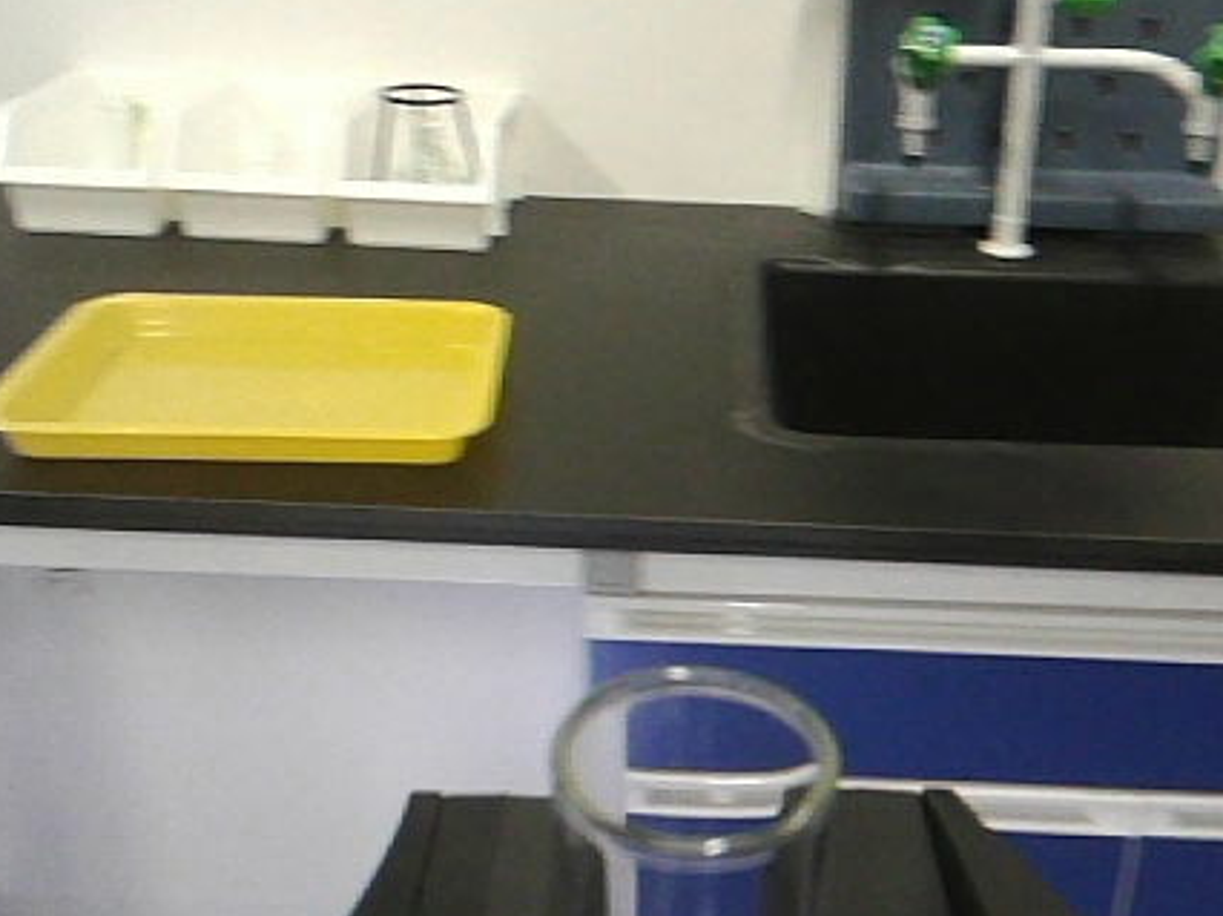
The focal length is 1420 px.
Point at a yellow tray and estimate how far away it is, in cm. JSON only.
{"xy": [142, 374], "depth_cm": 108.0}
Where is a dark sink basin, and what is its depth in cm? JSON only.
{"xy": [877, 351], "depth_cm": 140.2}
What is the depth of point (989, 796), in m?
1.015
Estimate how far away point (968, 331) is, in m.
1.391
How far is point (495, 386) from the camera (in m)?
1.083
